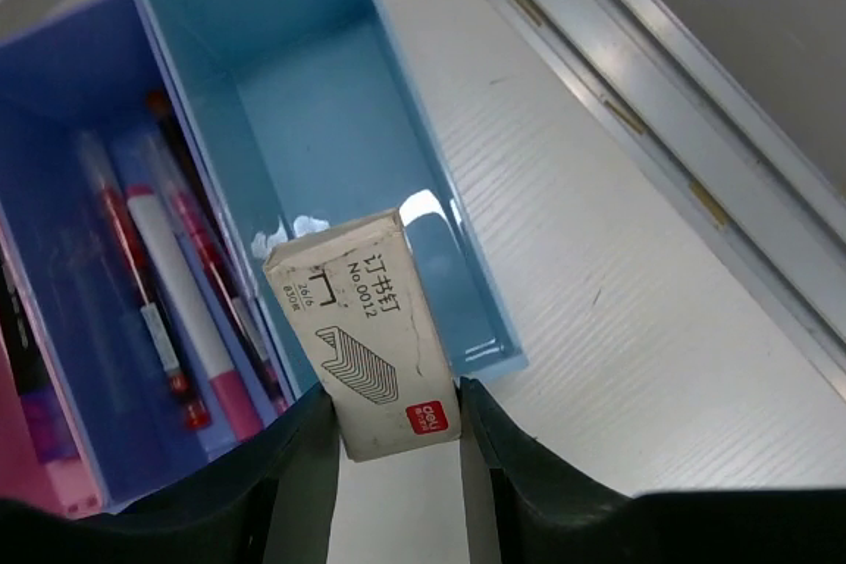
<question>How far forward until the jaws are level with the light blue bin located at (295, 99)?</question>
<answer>15.5cm.</answer>
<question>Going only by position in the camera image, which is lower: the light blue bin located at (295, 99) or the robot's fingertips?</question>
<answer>The robot's fingertips.</answer>
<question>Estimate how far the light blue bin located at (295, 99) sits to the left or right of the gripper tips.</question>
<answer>Left 4.9cm.</answer>
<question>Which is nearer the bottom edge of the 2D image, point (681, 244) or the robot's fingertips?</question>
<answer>The robot's fingertips.</answer>
